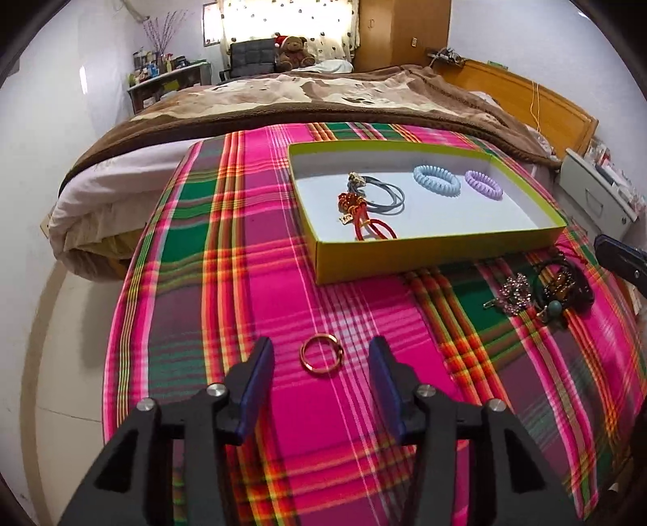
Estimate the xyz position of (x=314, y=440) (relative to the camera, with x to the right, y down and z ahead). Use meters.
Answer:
(-0.002, 0.075, 0.097)

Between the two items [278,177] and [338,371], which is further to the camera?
[278,177]

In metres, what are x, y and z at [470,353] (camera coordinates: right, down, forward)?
(0.090, 0.045, 0.124)

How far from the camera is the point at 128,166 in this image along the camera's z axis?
0.367 metres

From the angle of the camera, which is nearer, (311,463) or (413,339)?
(311,463)

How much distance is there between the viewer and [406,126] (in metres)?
0.372

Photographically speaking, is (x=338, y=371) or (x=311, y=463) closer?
(x=311, y=463)

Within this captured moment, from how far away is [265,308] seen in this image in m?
0.140

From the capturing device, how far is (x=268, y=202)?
205mm

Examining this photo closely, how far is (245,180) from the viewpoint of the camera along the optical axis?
0.758ft

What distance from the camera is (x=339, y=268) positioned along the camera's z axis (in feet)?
0.461

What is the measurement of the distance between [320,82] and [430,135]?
1211 mm

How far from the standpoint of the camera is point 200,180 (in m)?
0.233

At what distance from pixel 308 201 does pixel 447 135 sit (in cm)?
36.4

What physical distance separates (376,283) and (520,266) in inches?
5.79

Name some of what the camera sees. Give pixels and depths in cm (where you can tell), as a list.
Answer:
- gold ring [322,355]
- purple coil band [483,184]
- blue coil band [437,180]
- yellow-green box [437,253]: 14.6 cm
- red cord charm [360,213]
- plaid cloth [259,283]: 15.1 cm

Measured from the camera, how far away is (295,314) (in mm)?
139

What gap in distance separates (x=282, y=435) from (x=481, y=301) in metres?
0.150
